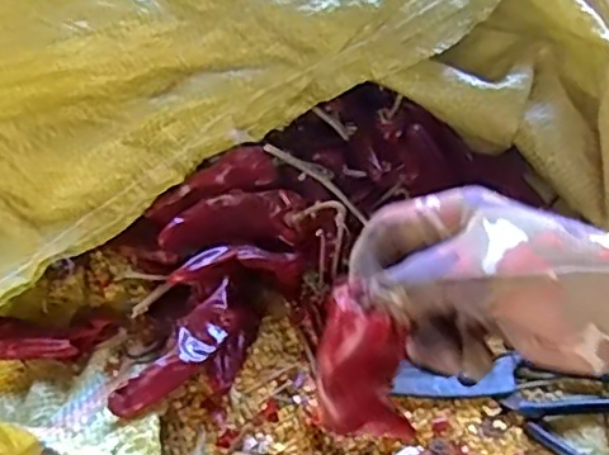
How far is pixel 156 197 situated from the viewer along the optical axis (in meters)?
0.466

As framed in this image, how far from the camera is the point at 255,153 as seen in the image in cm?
45.0

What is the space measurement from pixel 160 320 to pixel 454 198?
8.12 inches

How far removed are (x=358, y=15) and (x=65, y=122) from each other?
0.200 metres

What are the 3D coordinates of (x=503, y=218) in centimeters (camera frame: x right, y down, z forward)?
(8.2, -0.4, 30.0)

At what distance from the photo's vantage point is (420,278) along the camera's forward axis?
29.3cm

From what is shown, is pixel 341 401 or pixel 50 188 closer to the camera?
pixel 341 401

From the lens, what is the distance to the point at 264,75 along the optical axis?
17.68 inches

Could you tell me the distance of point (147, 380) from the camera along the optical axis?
38.1cm

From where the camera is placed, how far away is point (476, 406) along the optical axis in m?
0.404

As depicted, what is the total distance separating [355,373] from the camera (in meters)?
0.304

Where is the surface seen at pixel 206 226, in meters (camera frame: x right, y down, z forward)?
(-0.060, -0.001, 0.449)

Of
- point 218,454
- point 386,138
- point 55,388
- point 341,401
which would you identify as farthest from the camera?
point 386,138

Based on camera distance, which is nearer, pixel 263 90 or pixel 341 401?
pixel 341 401

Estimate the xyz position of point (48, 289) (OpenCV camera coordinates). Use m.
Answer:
(-0.172, 0.042, 0.493)

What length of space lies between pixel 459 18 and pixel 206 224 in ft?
0.667

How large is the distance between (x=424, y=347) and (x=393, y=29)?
0.214 m

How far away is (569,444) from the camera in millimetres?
391

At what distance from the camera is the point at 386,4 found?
438mm

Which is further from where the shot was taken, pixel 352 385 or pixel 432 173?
pixel 432 173

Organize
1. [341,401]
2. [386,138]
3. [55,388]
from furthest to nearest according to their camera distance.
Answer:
[386,138], [55,388], [341,401]

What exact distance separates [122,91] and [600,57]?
0.303 meters

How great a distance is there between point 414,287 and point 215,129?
0.690ft
